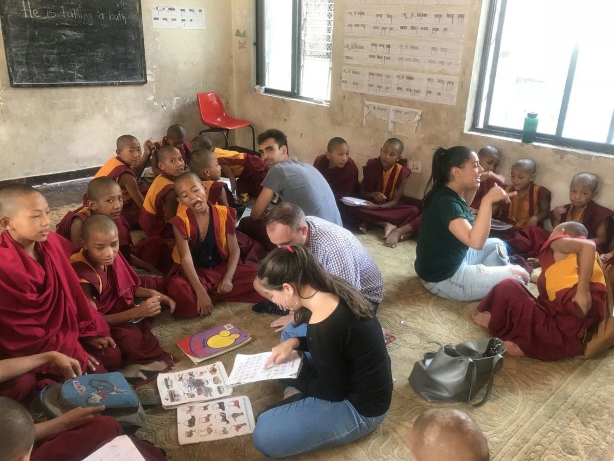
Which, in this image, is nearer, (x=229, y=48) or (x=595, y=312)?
(x=595, y=312)

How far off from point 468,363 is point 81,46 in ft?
16.8

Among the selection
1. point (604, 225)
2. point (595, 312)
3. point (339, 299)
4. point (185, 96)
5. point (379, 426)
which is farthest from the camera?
point (185, 96)

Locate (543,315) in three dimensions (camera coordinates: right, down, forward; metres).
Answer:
(1.25, 0.45, 2.52)

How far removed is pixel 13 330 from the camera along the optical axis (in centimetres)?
203

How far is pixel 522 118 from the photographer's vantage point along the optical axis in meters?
4.12

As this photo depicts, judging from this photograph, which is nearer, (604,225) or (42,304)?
(42,304)

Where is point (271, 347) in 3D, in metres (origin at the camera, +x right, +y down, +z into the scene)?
(-0.20, 0.64, 2.60)

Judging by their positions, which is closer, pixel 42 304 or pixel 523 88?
pixel 42 304

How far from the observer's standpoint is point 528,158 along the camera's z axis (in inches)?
154

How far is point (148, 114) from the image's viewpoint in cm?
592

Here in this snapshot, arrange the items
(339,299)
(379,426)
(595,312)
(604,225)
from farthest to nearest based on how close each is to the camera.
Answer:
(604,225), (595,312), (379,426), (339,299)

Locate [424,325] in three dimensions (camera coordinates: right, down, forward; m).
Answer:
(0.71, 0.57, 2.86)

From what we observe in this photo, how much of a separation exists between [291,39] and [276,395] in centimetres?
465

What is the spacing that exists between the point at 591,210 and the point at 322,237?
8.13 ft

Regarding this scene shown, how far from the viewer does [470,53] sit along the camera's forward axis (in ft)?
13.2

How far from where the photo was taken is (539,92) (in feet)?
13.0

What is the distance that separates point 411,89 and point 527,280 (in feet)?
7.23

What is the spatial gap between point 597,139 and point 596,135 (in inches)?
1.1

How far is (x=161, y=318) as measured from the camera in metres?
2.91

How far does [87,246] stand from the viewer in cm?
237

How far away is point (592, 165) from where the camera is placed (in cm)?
363

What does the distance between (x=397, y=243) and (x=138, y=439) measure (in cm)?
276
